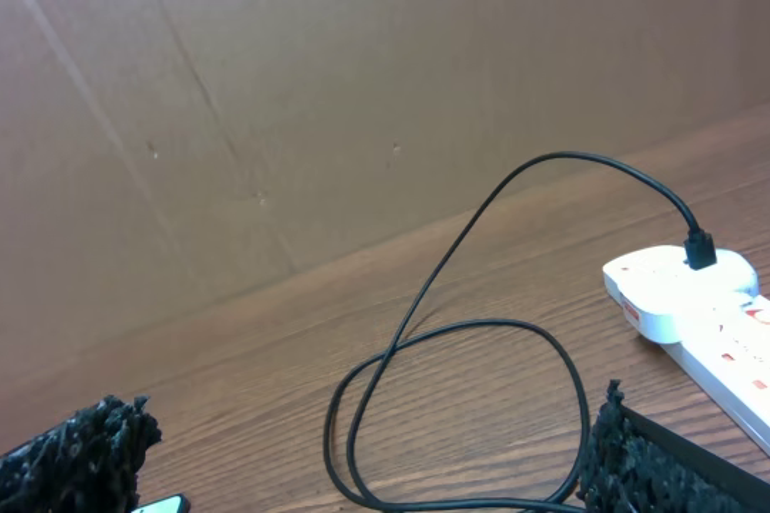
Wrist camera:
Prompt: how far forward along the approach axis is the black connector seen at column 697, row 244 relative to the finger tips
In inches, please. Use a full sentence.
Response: Along the gripper's pointing direction, the black connector seen at column 697, row 244 lies ahead of the fingertips by 6.9 in.

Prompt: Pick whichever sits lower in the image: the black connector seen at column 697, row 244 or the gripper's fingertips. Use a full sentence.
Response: In the image, the gripper's fingertips appear lower than the black connector seen at column 697, row 244.

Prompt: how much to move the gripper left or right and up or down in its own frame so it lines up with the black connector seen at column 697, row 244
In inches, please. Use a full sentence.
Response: To center the black connector seen at column 697, row 244 on the tool axis, the gripper moves 7.5 in right and 1.4 in down.

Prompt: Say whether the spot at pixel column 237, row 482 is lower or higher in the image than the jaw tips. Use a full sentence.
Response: In the image, the spot at pixel column 237, row 482 appears lower than the jaw tips.

